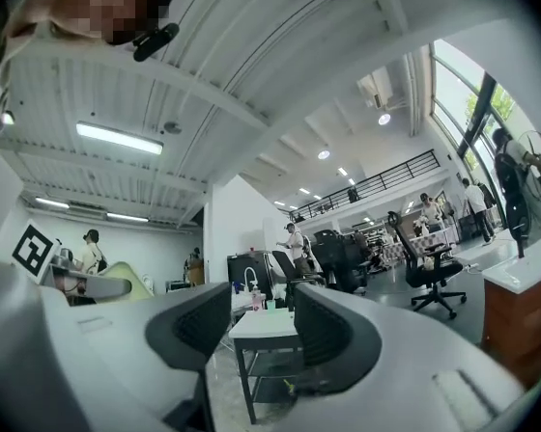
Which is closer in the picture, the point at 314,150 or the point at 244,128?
the point at 244,128

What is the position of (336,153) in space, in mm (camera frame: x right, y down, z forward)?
(3228, -2986, 6425)

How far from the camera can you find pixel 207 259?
8.534 feet

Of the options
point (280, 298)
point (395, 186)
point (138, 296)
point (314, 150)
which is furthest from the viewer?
point (314, 150)

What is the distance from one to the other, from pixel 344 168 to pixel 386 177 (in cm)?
197.4

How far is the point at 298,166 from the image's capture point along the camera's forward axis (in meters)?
7.737

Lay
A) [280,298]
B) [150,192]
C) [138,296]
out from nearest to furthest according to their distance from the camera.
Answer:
1. [138,296]
2. [280,298]
3. [150,192]

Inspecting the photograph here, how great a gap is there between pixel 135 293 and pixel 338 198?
7318 millimetres

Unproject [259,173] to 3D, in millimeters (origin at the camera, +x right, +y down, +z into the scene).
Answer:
(-610, -2417, 7937)

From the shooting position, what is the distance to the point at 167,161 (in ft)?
6.674

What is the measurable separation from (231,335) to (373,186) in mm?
6915

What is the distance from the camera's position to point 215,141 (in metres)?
1.882

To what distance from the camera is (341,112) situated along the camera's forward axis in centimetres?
471.7

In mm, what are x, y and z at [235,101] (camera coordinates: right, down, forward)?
(-364, -1234, 1289)

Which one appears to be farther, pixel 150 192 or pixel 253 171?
pixel 253 171

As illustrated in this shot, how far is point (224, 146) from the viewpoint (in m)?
2.004

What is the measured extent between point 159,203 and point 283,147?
5673mm

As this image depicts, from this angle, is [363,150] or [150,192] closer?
[150,192]

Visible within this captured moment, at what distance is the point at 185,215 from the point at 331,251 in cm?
369.6

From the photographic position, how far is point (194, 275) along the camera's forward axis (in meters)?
2.788

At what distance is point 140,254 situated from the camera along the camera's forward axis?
355.5 centimetres

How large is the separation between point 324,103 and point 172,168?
2562 mm

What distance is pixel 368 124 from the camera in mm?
5131
